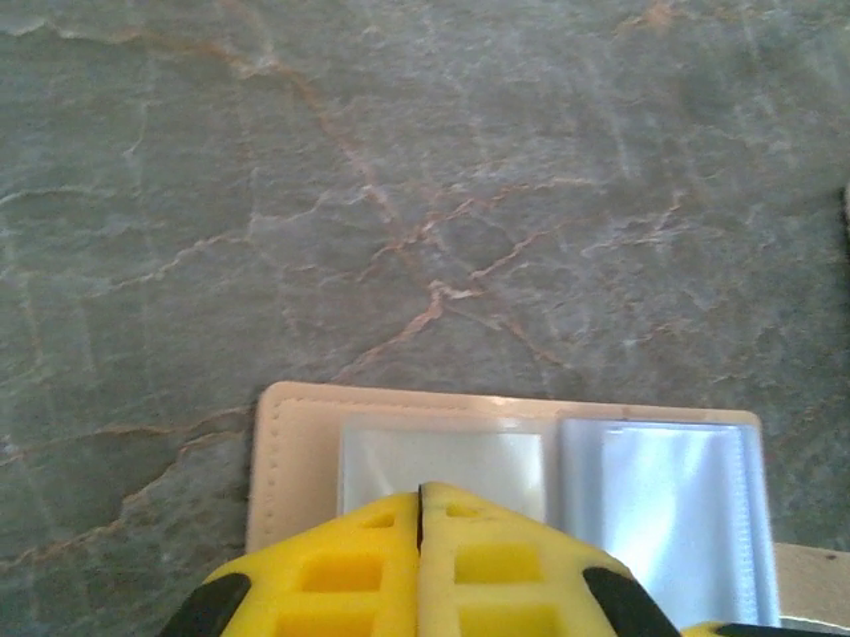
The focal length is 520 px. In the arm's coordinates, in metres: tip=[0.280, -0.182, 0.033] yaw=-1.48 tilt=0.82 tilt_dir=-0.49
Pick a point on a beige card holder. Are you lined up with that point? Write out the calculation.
Beige card holder: pixel (299, 414)
Where the gripper would land, going straight down: (373, 499)
Gap right in the image ≈ -0.017 m
Gap up in the image ≈ 0.019 m
Image right, in the arm's axes = (cos(yaw), sin(yaw)) = (cos(-1.48), sin(-1.48)) = (0.091, -0.996)
Image up, in the arm's axes = (-sin(yaw), cos(yaw)) = (0.996, 0.091)
Move = gap right · image right + gap up · image up = -0.017 · (0.091, -0.996) + 0.019 · (0.996, 0.091) = (0.017, 0.019) m
Goal = tip + move = (0.280, -0.182) + (0.017, 0.019) = (0.297, -0.163) m
Distance to move = √(0.017² + 0.019²) = 0.025 m
Lined up (within 0.02 m)? 0.025 ≥ 0.02, so no
